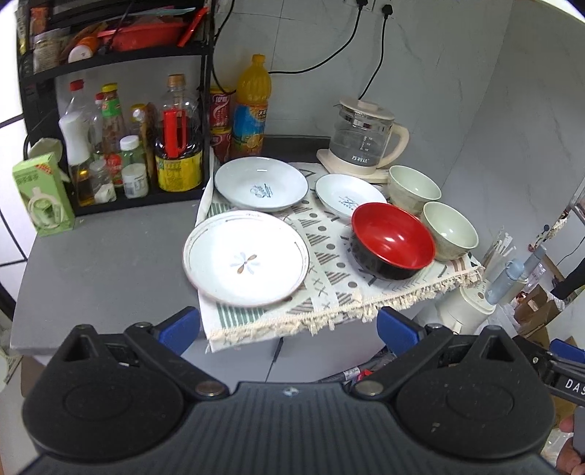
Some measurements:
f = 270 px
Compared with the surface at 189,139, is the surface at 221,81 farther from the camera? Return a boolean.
True
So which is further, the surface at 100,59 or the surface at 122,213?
The surface at 122,213.
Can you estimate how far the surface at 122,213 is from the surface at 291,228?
35 centimeters.
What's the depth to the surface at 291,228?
47 centimeters.
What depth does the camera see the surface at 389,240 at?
51 centimeters.
